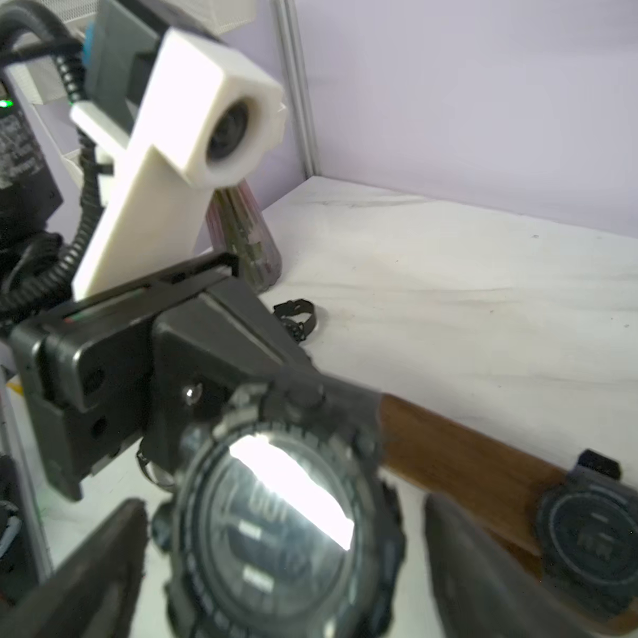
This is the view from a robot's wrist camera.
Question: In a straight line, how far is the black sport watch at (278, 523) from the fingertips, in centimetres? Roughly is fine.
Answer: 3cm.

